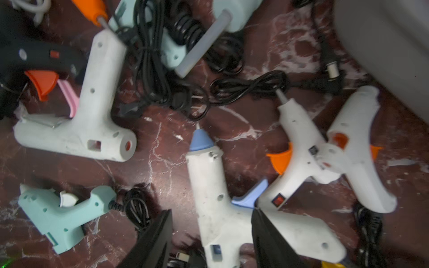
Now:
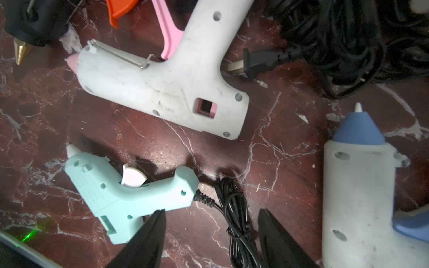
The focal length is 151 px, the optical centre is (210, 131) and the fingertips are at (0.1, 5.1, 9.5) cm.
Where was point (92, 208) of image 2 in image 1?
[39, 228]
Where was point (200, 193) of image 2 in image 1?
[114, 203]
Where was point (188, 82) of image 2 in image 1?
[82, 131]
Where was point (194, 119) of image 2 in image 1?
[90, 153]
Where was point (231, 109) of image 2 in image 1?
[109, 143]
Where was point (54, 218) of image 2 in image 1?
[19, 245]
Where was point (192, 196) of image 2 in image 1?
[102, 205]
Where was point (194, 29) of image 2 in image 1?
[82, 99]
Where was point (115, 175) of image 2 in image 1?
[56, 201]
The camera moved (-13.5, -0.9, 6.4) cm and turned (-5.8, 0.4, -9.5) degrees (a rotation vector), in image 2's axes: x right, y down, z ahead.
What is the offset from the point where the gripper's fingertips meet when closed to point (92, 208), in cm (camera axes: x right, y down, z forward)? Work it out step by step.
In image 1: (39, 228)
Lens distortion: small
Without the rotation = (39, 228) rotated by (5.8, -0.4, 9.5) degrees = (33, 181)
Disparity in x = 33 - 92 = -59 px
Pixels from centre = 33 - 210 = -177 px
Depth = (focal length * move right - pixels from centre * move ahead) / disparity = (151 * (-13.5) - (-177) * 6.4) / (-59) = (-2038.5 - (-1132.8)) / (-59) = -905.7 / (-59) = 15.4 cm
Right of the camera ~ -12.1 cm
Down from the camera ~ 7.3 cm
Offset = (right, down, depth) - fingertips = (-12.1, 7.3, 15.4) - (0.1, 5.1, 9.5) = (-12.2, 2.2, 5.9) cm
Between the fingers? no
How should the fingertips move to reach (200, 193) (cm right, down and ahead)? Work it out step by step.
In image 1: (114, 203)
Lens distortion: small
Without the rotation = (114, 203) rotated by (5.8, -0.4, 9.5) degrees = (107, 169)
Disparity in x = 107 - 200 = -93 px
Pixels from centre = 107 - 210 = -103 px
Depth = (focal length * move right - pixels from centre * move ahead) / disparity = (151 * (-13.5) - (-103) * 6.4) / (-93) = (-2038.5 - (-659.2)) / (-93) = -1379.3 / (-93) = 14.8 cm
Right of the camera ~ -1.0 cm
Down from the camera ~ 5.7 cm
Offset = (right, down, depth) - fingertips = (-1.0, 5.7, 14.8) - (0.1, 5.1, 9.5) = (-1.1, 0.6, 5.3) cm
Between the fingers? no
